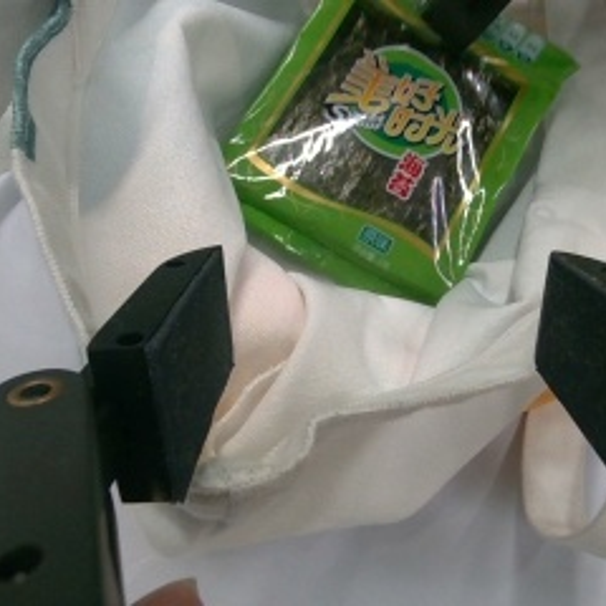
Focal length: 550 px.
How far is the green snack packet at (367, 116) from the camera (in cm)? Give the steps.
True span: about 11.3 cm
Edges: (282, 63), (507, 204)
Apparent span = sqrt((507 - 282)^2 + (204 - 63)^2) = 266 px
Depth = focal length * true span / apparent span = 550 * 11.3 / 266 = 23.4 cm
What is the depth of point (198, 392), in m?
0.092
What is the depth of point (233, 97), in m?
0.209
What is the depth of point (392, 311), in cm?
18.9
